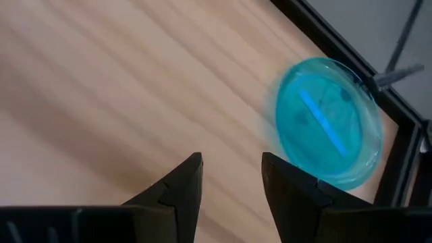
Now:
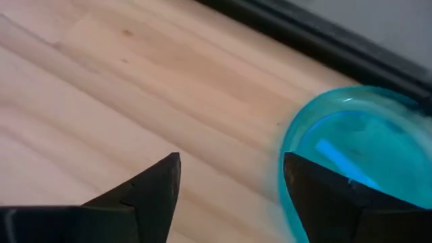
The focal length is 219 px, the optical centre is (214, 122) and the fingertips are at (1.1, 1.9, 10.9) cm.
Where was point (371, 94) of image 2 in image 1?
[335, 65]
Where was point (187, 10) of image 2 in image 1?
out of view
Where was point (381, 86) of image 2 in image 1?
[340, 61]
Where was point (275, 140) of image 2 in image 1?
[275, 83]
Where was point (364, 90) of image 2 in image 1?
[331, 62]
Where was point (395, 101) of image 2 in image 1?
[350, 75]
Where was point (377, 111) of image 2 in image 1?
[337, 78]
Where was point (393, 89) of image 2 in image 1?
[348, 66]
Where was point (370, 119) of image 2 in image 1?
[332, 83]
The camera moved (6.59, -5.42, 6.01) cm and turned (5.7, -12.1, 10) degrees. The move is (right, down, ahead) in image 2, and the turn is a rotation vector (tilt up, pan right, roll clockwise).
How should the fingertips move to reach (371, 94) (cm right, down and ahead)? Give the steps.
In image 1: (335, 65)
Lens distortion: small
Corrected for the turn = (335, 65) rotated by (-5.7, 12.1, -10) degrees = (387, 54)
Disparity in y = 54 - 94 = -40 px
Pixels from centre = 54 - 122 = -68 px
Depth = (focal length × move down - pixels from centre × move ahead) / disparity = (219 × (-5.42) - (-68) × 6.01) / (-40) = (-1186.98 - (-408.68)) / (-40) = -778.3 / (-40) = 19.5 cm
Right of the camera ≈ 14.2 cm
Down from the camera ≈ -2.6 cm
Offset = (right, down, depth) - fingertips = (14.2, -2.6, 19.5) - (1.1, 1.9, 10.9) = (13.1, -4.5, 8.6) cm
Between the fingers? no
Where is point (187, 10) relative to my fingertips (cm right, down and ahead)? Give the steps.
In image 1: out of view, so can't triangulate
Depth ≈ 21.7 cm
Right of the camera = (x - centre x) × depth / focal length = (187 - 214) × 21.7 / 219 = -2.7 cm
Down from the camera = (y - centre y) × depth / focal length = (10 - 122) × 21.7 / 219 = -11.1 cm
Offset = (right, down, depth) - fingertips = (-2.7, -11.1, 21.7) - (1.1, 1.9, 10.9) = (-3.8, -13.0, 10.8) cm
Between the fingers? no
